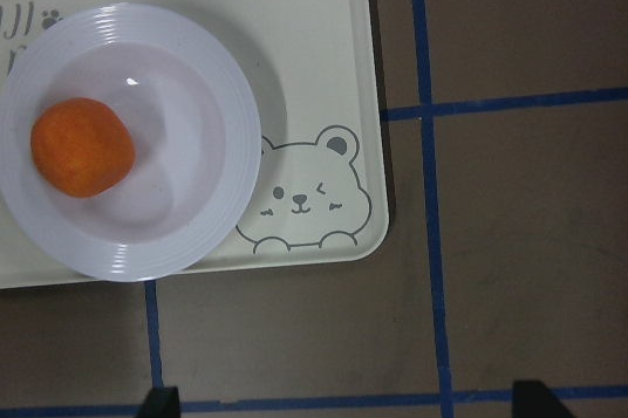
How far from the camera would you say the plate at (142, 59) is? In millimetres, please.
It's roughly 453 mm from the lens.
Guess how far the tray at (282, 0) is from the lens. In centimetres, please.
Estimated at 44.7 cm.
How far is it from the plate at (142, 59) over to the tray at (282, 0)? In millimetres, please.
I'd say 126 mm.
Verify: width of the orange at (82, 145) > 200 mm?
no
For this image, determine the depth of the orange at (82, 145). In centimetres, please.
The orange at (82, 145) sits about 40.1 cm away.
